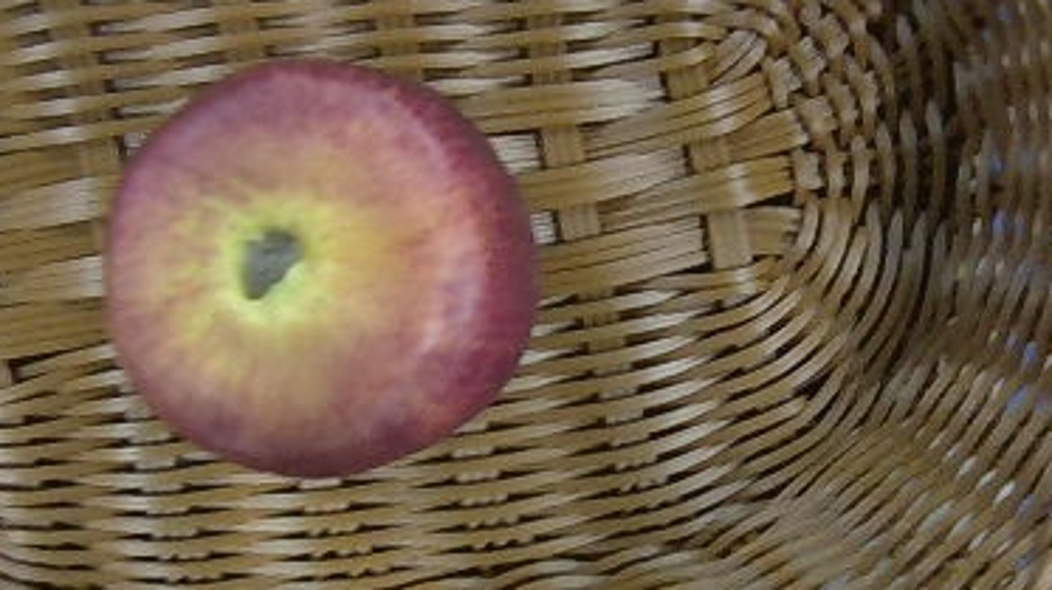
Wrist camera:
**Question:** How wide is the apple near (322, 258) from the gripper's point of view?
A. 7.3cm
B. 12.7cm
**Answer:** A

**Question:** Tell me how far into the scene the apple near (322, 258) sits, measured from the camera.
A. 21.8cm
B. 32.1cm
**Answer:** A

